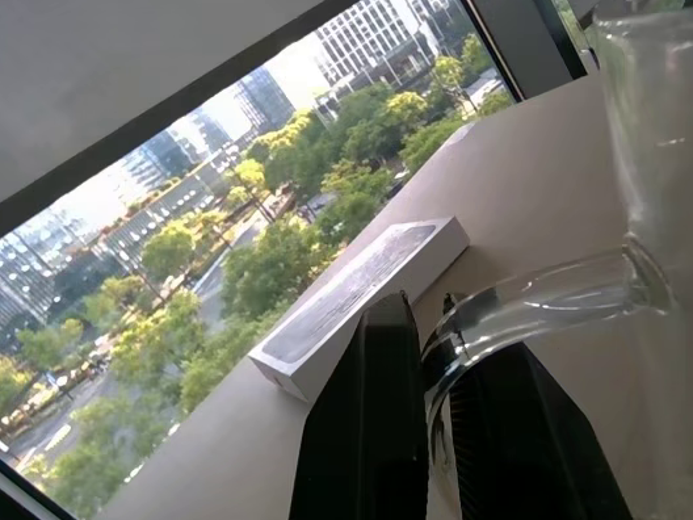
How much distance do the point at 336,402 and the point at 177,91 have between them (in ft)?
2.309

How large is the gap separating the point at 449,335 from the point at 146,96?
0.685 m

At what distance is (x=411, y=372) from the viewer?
7.0 centimetres

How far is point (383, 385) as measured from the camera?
0.227ft

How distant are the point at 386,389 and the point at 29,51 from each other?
0.693 metres

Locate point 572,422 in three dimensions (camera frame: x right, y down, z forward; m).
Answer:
(0.029, 0.021, 0.067)

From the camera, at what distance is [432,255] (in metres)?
0.384

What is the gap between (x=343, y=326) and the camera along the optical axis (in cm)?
35.6

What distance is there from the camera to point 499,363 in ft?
0.237

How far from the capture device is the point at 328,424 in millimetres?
68

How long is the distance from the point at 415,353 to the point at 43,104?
2.186ft

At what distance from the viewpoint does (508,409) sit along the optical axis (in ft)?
0.221

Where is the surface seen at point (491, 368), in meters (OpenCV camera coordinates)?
(0.020, 0.015, 0.072)

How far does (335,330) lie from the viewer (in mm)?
359

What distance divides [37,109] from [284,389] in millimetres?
452

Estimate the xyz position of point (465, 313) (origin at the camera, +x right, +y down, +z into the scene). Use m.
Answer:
(0.019, 0.008, 0.082)

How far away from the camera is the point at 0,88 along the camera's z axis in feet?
1.937

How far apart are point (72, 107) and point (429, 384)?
66.7 centimetres
